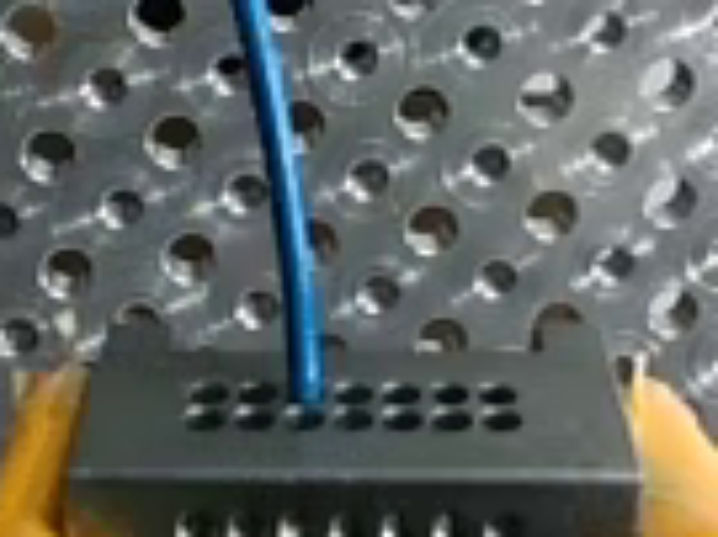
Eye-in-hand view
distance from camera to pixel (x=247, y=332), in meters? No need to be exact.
Maybe 0.27 m.

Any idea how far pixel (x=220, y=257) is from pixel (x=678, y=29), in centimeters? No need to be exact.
roughly 8 cm

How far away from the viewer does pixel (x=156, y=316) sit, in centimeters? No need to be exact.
Approximately 26 cm.

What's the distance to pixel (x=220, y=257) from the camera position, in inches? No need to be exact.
It's 10 in away.

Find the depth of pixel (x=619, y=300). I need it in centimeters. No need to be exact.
Pixel (x=619, y=300) sits about 27 cm away.

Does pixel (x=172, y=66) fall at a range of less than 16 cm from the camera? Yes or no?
No.

